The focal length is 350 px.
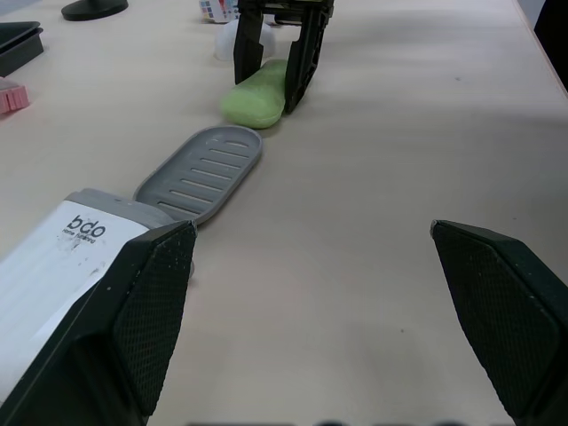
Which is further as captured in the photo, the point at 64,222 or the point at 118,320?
the point at 64,222

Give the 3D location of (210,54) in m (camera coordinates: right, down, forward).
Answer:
(-0.081, -0.171, 0.374)

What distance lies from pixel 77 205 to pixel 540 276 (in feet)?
0.58

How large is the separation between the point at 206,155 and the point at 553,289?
21.2 centimetres

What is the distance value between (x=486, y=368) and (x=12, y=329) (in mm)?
148

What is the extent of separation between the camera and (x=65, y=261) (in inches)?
5.48

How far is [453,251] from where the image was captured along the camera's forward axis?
0.300 ft

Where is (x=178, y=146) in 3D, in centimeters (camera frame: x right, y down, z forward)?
(-7.9, -4.8, 25.5)

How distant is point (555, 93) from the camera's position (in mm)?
277

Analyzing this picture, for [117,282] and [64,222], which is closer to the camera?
[117,282]

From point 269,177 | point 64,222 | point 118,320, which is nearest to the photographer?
point 118,320

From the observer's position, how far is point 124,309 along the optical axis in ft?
0.20

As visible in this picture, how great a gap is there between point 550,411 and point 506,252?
29 millimetres

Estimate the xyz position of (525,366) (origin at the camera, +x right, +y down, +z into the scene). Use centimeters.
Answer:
(4.5, 2.9, 6.5)

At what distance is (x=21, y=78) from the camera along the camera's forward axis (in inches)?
15.22

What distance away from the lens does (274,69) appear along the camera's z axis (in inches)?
11.33

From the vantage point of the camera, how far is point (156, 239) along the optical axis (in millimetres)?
78

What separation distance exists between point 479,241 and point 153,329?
0.07 m

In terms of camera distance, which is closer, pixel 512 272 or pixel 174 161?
pixel 512 272

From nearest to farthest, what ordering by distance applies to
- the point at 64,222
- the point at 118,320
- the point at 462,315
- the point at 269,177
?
the point at 118,320
the point at 462,315
the point at 64,222
the point at 269,177

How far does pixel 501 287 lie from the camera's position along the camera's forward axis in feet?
0.23

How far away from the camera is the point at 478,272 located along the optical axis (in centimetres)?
8.0
